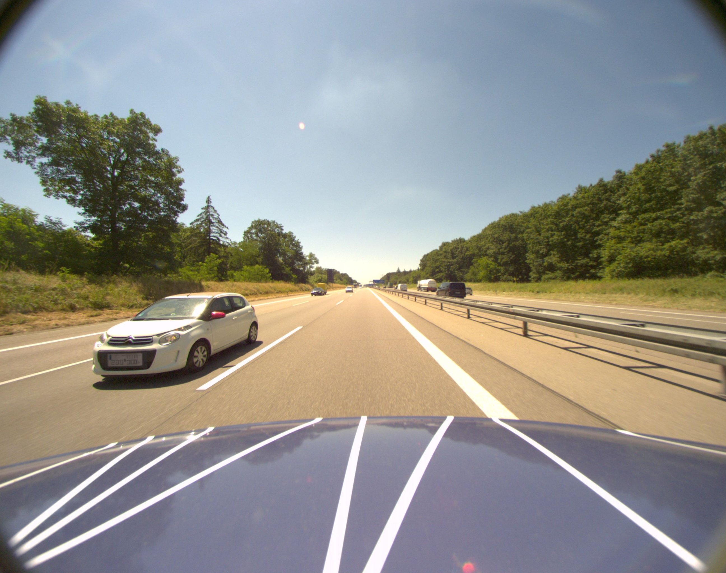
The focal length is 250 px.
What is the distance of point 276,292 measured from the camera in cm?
4499

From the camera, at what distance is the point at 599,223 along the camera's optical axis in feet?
136

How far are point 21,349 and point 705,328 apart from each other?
24108 mm

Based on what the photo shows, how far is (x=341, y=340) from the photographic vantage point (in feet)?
25.3

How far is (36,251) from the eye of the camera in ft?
50.7

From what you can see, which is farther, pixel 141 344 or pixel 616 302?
pixel 616 302

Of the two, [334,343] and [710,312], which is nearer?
[334,343]

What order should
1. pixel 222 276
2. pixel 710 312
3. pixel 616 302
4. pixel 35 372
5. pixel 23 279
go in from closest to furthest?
pixel 35 372
pixel 23 279
pixel 710 312
pixel 616 302
pixel 222 276

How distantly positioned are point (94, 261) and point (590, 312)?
36333 millimetres

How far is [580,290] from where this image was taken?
3058 centimetres

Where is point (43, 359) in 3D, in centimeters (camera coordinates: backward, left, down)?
(-661, 834, 181)

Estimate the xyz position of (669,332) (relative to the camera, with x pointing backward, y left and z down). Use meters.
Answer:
(-8.75, -10.47, 1.50)

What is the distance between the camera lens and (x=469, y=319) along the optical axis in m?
11.2

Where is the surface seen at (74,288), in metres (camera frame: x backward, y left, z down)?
(-15.20, 17.29, -0.08)

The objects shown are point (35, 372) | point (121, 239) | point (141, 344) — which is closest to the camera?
point (141, 344)

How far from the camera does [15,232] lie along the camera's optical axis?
49.4 feet

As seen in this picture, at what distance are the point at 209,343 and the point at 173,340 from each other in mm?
641

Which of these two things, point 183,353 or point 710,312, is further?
point 710,312

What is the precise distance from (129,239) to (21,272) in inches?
290

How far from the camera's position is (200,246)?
38879mm

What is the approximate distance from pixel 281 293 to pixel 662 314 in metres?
44.8

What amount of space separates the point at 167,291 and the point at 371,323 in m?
20.2

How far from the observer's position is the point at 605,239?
39.5m
